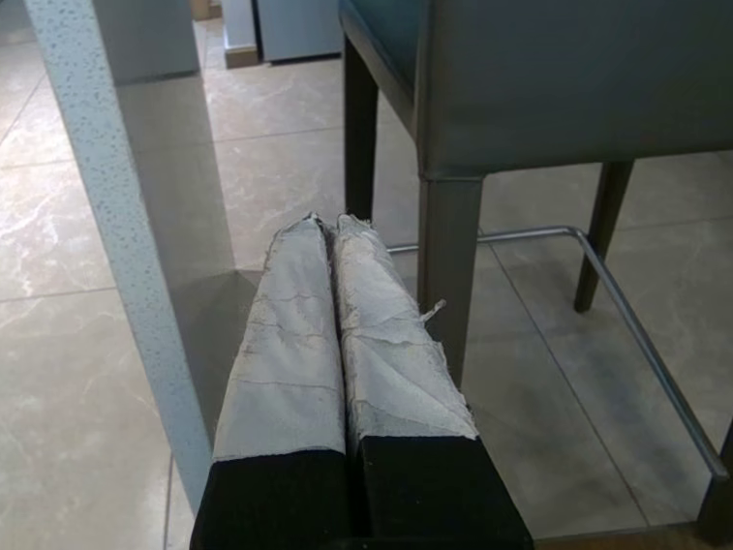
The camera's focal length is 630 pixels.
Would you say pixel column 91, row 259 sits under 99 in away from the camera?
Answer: Yes.
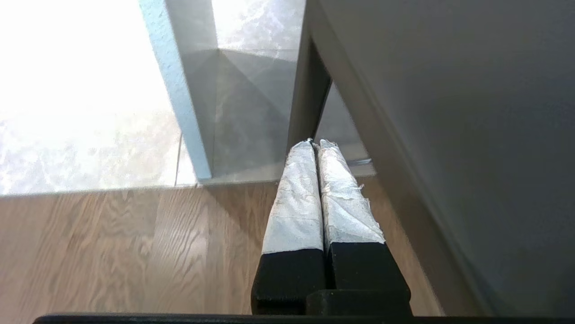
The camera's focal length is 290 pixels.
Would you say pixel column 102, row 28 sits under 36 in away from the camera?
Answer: No.
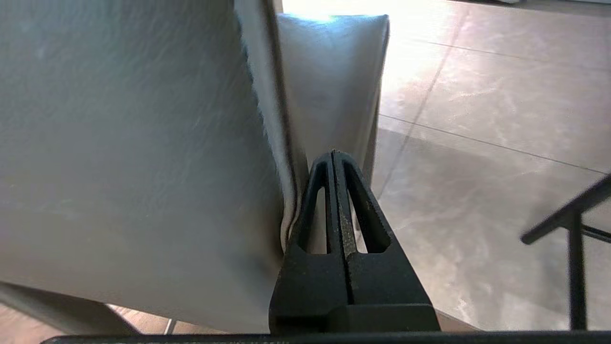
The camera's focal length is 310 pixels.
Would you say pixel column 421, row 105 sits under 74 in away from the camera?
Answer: Yes.
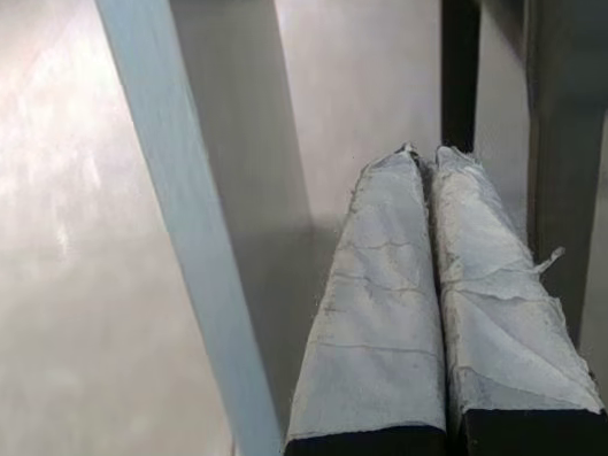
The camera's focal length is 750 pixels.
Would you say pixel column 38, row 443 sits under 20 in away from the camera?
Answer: No.
